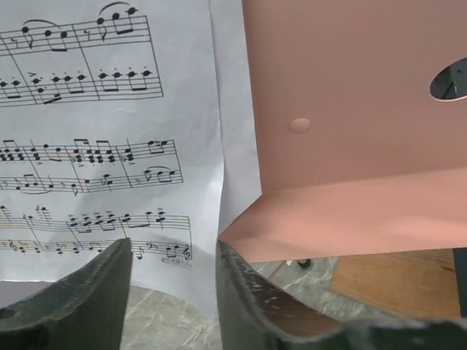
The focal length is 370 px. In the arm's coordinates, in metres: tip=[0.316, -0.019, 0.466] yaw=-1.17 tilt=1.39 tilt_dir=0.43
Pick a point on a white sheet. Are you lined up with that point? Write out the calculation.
White sheet: at (24, 126)
Spot straight below the gripper: (181, 269)
Gap right in the picture ≈ -0.045 m
Gap up in the picture ≈ 0.027 m
Picture right, in the arm's axes = (cos(yaw), sin(yaw)) = (cos(-1.17), sin(-1.17)) = (0.390, -0.921)
Picture up, in the arm's axes = (-sin(yaw), cos(yaw)) = (0.921, 0.390)
Move = gap right * picture right + gap up * picture up = -0.045 * (0.390, -0.921) + 0.027 * (0.921, 0.390) = (0.007, 0.052) m
Goal = tip + move = (0.316, -0.019) + (0.007, 0.052) = (0.323, 0.033) m
Length of the move = sqrt(0.007^2 + 0.052^2) = 0.052 m
Lined up (within 0.02 m)? 0.052 >= 0.02, so no
